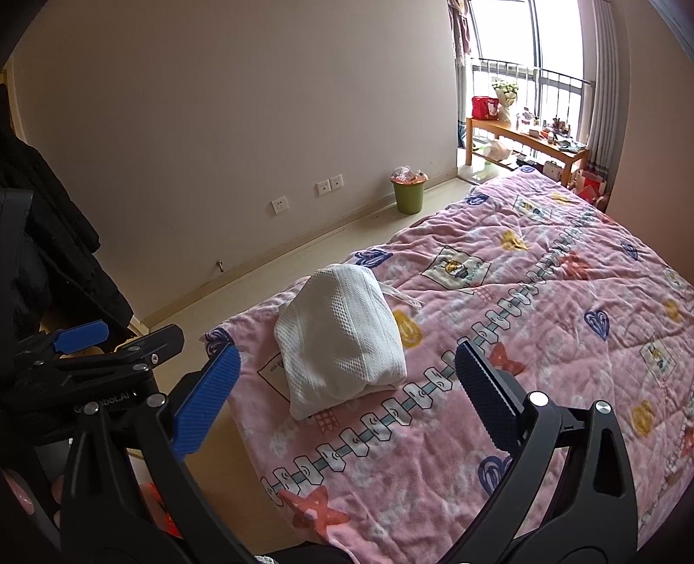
- point (265,241)-the bed near (564,303) closer to camera: The bed near (564,303)
